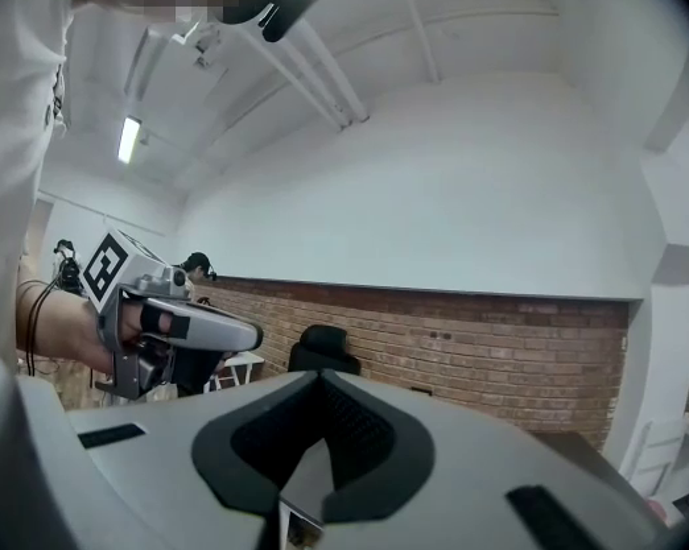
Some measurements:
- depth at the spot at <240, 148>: 209cm
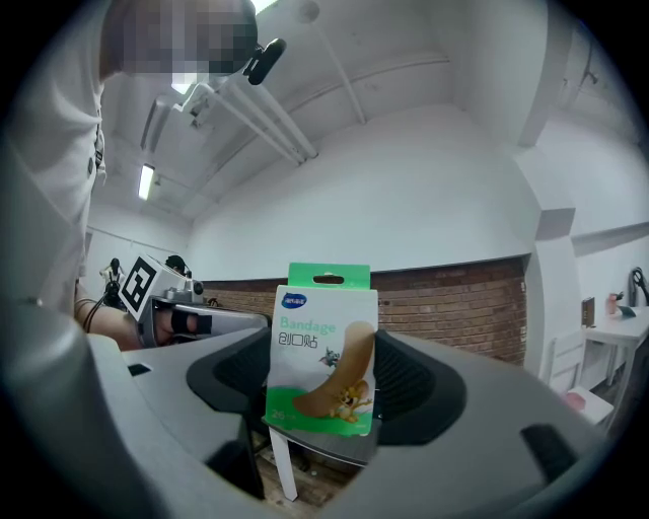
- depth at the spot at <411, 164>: 105cm
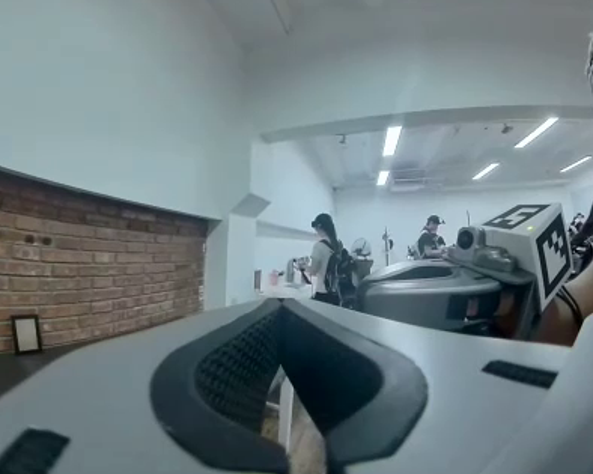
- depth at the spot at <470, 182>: 505cm
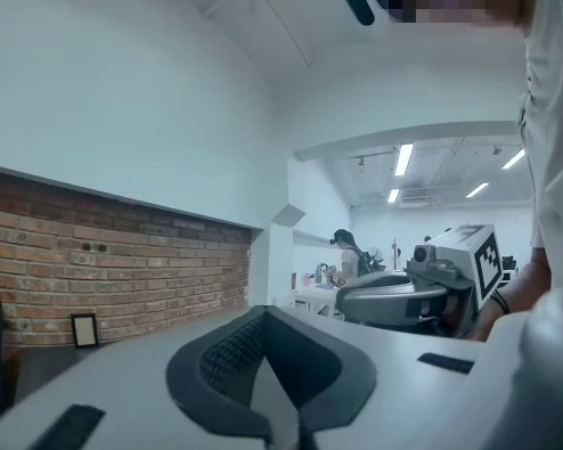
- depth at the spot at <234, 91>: 113cm
